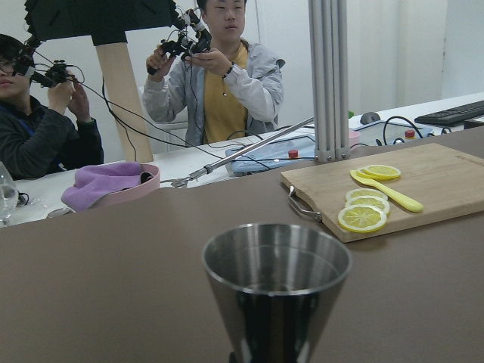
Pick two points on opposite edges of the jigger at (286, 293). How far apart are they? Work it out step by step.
True size ≈ 3.7 cm
Edges: (214, 293), (338, 293)
Size in pixels = 338 - 214 = 124 px
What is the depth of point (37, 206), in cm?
94.6
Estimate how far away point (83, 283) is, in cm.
42.9
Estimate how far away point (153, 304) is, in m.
0.378
